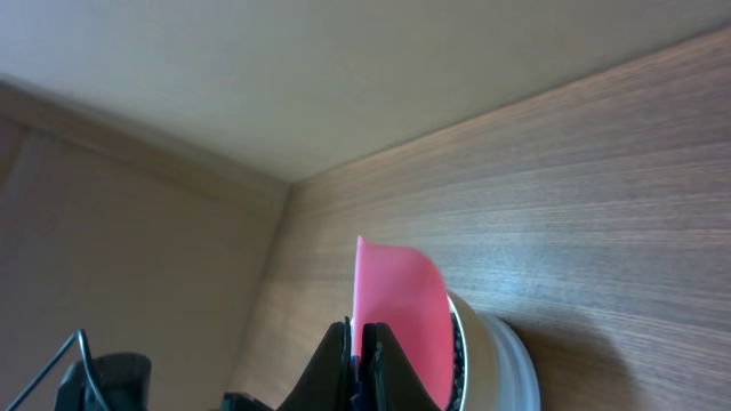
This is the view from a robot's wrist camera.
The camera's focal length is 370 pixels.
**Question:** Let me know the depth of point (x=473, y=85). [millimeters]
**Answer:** About 442 millimeters from the camera.

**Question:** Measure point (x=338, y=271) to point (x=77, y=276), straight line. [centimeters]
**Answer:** Estimated: 62.1 centimeters.

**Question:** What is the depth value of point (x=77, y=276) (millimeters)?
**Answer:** The camera is 825 millimeters from point (x=77, y=276).

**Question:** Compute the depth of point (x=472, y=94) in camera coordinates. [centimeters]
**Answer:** It's roughly 45.8 centimeters from the lens.

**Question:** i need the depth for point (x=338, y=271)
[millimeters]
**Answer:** It's 668 millimeters away.

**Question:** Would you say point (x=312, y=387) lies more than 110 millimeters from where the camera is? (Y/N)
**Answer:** N.

